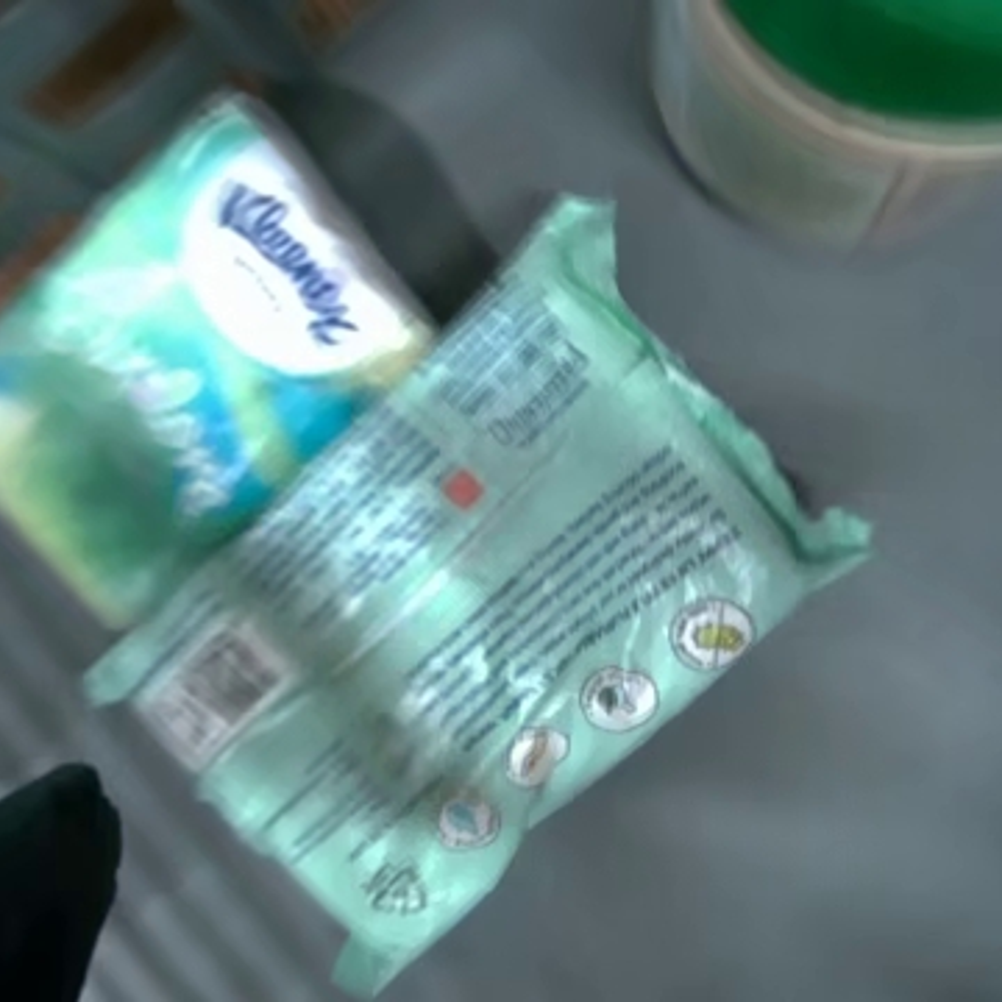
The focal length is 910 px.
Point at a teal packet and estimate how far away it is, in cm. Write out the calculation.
Position in the image: (215, 329)
Edges: (10, 518), (341, 207)
Span in the image = √((341 − 10)² + (518 − 207)²) = 454 px
Real span ≈ 7.6 cm
Depth = focal length × real span / span in the image = 910 × 7.6 / 454 = 15.2 cm
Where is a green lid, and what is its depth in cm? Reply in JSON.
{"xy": [953, 59], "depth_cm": 8.5}
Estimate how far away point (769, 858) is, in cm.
17.0
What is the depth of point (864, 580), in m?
0.165
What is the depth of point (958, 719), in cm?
16.5
